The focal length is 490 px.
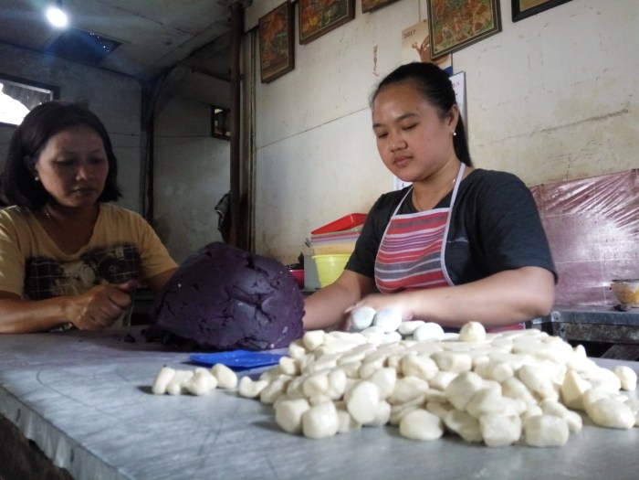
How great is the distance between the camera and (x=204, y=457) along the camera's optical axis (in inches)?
18.0

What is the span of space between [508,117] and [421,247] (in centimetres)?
138

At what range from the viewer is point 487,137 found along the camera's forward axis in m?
2.56

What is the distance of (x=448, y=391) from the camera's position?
1.72ft

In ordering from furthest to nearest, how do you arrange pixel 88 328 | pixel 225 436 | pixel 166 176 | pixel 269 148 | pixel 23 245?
pixel 166 176
pixel 269 148
pixel 23 245
pixel 88 328
pixel 225 436

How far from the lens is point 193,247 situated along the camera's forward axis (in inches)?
231

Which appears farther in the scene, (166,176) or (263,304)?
(166,176)

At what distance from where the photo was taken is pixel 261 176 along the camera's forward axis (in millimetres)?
4203

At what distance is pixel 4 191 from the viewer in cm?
184

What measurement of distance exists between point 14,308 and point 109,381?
0.91 m

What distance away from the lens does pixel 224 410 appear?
0.61m

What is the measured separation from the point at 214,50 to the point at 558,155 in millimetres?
3676

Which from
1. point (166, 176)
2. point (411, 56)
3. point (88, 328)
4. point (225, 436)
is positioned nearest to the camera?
point (225, 436)

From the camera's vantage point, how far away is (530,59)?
238 centimetres

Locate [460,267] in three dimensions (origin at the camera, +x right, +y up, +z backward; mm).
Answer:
(387, -75, -1345)

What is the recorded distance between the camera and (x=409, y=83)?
1.49 metres

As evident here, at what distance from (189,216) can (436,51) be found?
3928mm

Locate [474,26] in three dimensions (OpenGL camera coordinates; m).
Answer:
(0.82, 1.13, -2.60)

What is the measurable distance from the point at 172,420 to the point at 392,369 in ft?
0.86

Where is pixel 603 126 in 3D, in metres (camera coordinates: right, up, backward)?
(1.23, 0.49, -2.11)

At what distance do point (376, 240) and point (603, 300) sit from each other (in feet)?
3.71

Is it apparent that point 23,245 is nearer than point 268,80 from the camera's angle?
Yes

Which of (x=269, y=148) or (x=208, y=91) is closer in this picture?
(x=269, y=148)
